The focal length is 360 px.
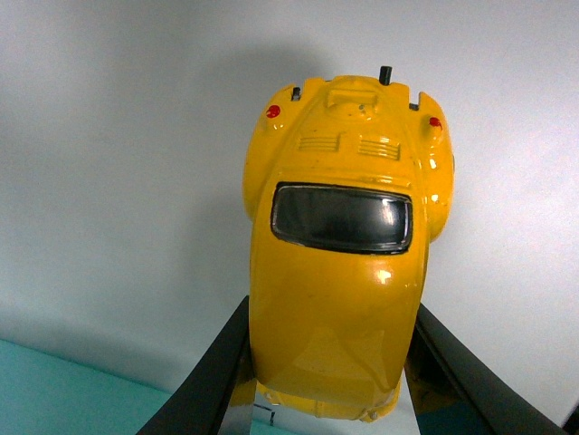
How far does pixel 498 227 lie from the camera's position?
0.134 meters

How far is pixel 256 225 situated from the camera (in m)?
0.072

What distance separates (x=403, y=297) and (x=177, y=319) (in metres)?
0.131

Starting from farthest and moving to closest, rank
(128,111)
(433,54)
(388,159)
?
(128,111), (433,54), (388,159)

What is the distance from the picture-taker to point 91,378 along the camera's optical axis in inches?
7.07

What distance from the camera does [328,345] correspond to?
71 millimetres

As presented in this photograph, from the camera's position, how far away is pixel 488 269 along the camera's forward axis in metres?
0.140

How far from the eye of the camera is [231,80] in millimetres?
131

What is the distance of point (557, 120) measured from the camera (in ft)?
0.392

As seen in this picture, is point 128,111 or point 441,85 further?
point 128,111

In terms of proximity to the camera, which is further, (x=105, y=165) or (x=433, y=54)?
(x=105, y=165)

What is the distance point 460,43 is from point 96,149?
14.3 cm

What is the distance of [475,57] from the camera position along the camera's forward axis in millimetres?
117

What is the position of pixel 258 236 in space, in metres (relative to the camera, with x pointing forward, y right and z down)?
(0.071, -0.006, 0.003)

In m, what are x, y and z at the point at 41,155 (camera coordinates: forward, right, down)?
(0.154, -0.107, -0.029)

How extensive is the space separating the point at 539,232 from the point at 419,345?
85 millimetres

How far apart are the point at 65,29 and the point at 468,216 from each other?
16.7 centimetres

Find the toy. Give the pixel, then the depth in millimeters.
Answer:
[339,263], 65 millimeters
